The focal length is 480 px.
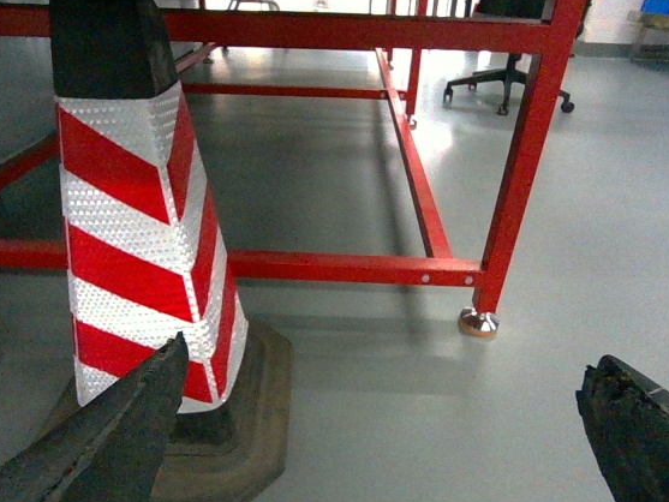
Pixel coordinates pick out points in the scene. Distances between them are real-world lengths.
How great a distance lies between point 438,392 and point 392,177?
0.808m

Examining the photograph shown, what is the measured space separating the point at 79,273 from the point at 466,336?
66.3 centimetres

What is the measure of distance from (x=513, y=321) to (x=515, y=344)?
5.9 centimetres

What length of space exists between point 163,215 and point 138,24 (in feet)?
0.610

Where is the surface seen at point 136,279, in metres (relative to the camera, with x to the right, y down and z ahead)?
(-0.223, 0.032, 0.538)

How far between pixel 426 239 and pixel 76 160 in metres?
0.651

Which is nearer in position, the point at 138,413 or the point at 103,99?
the point at 138,413

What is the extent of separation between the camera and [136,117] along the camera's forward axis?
0.465m

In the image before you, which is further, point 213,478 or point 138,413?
point 213,478

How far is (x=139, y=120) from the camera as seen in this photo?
1.533ft

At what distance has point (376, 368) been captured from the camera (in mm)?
837

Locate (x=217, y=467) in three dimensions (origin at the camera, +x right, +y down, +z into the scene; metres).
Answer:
(-0.155, 0.288, 0.636)

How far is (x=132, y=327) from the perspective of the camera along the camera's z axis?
1.851 feet

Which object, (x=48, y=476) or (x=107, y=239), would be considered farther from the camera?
(x=107, y=239)

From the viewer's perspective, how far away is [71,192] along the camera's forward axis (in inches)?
19.44

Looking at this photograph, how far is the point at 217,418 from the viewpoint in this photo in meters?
0.634

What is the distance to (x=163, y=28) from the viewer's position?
0.489 metres

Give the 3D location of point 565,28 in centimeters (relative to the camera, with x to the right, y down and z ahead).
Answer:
(30.0, -29.1, 62.4)

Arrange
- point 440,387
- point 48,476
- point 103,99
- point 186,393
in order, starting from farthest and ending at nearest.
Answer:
point 440,387, point 186,393, point 103,99, point 48,476

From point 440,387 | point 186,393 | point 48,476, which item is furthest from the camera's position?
point 440,387

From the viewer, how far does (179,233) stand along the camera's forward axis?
0.521 m

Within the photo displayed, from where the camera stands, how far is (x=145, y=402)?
0.276 feet

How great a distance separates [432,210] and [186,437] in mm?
647
